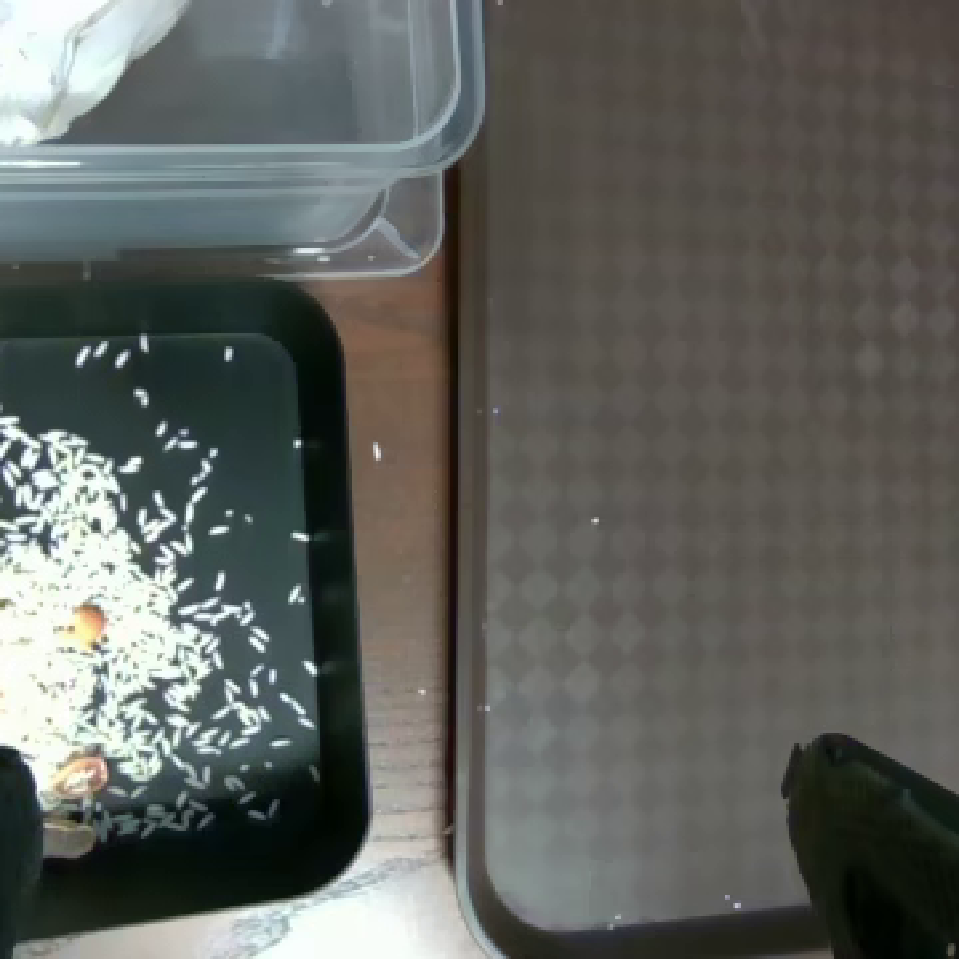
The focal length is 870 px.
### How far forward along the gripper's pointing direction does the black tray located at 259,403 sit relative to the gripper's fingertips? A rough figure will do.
21 centimeters

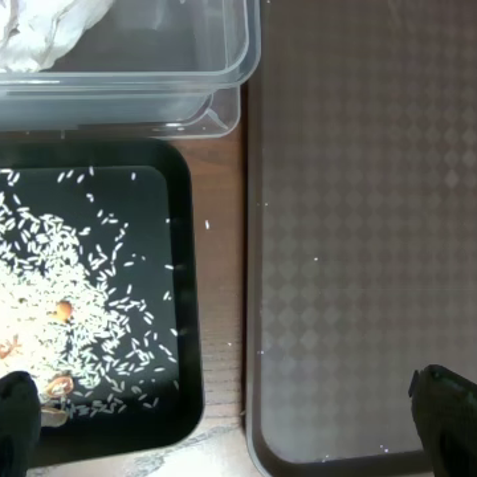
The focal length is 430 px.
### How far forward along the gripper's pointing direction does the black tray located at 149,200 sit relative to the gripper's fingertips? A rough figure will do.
21 centimeters

